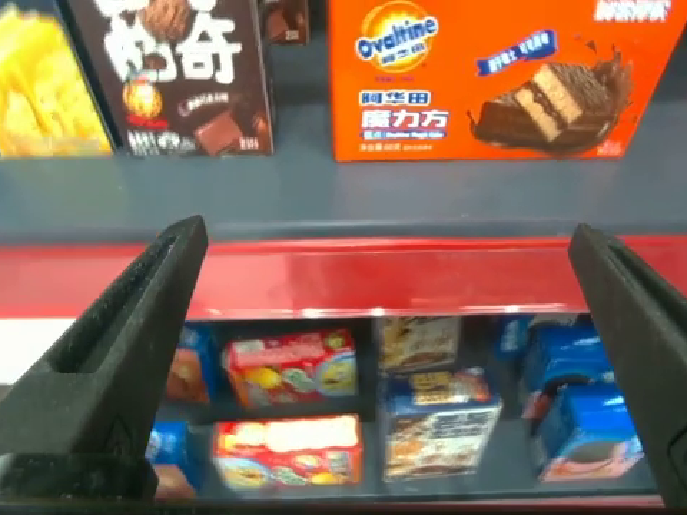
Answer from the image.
Work out how far pixel x=191, y=398 is from the red lip at x=365, y=279.
[a] 186 mm
[b] 433 mm
[c] 284 mm
b
From the camera's point of view, is the red lip at x=365, y=279 more than 400 mm away?
[a] No
[b] Yes
a
How far is pixel x=594, y=461 away from pixel x=683, y=479?
[a] 272 mm
[b] 491 mm
b
Measure the straight-line distance from pixel x=78, y=295 to pixel x=20, y=170.
[a] 94 mm
[b] 50 mm
a
What's the camera's distance to pixel x=130, y=65?
[a] 237 mm
[b] 334 mm
[c] 168 mm
a
I'd like to know which is nearer the camera: pixel x=683, y=479 or pixel x=20, y=170.
[a] pixel x=683, y=479
[b] pixel x=20, y=170
a
How far is pixel x=594, y=461 from me, looking through this camera?
[a] 485 mm
[b] 267 mm
a
